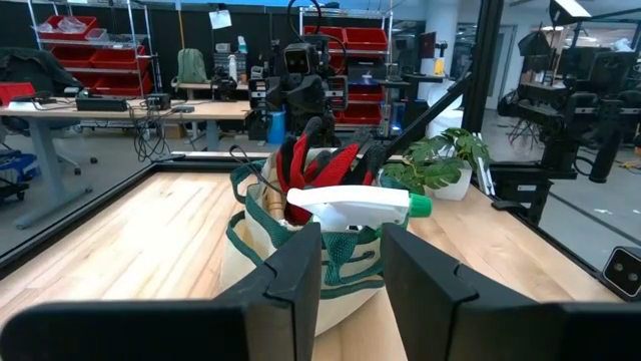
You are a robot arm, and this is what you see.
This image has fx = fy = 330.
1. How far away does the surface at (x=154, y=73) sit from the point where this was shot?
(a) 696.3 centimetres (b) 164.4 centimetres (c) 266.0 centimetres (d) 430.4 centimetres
d
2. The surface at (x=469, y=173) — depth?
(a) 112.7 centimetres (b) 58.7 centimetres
b
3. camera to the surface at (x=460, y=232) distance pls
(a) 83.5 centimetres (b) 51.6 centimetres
b
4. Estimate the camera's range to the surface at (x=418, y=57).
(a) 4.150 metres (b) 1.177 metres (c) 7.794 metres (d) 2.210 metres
a
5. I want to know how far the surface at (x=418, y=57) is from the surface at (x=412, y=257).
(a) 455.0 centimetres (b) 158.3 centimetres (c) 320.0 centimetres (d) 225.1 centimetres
a
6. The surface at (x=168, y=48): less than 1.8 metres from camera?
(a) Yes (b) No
b
